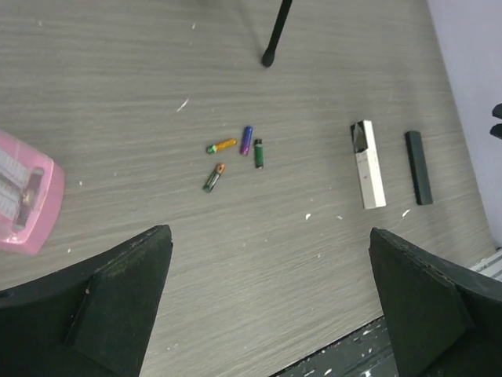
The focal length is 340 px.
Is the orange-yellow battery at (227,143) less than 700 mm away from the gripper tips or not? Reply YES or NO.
YES
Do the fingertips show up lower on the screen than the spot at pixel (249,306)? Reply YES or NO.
NO
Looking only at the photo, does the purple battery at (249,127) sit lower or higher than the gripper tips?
higher
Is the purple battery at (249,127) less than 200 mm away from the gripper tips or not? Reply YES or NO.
NO
